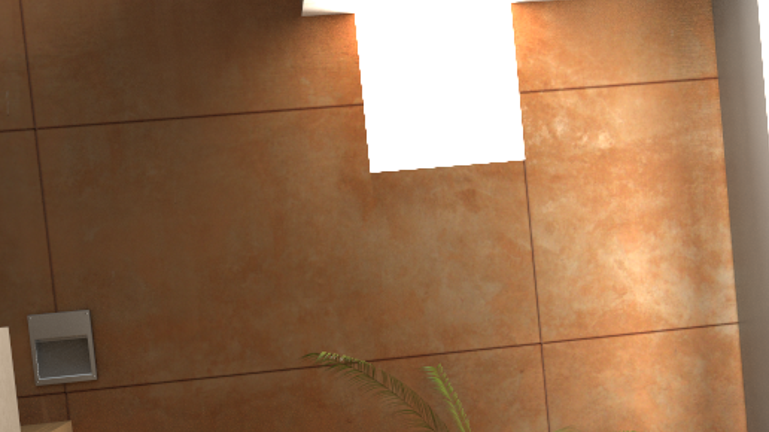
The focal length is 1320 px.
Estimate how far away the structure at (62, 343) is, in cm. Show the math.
Opposite edges: (58, 312), (66, 383)
Real span ≈ 26.6 cm
Span in the image = √((66 − 58)² + (383 − 312)²) = 71 px
Distance from the camera = focal length × real span / span in the image = 1320 × 26.6 / 71 = 494.5 cm
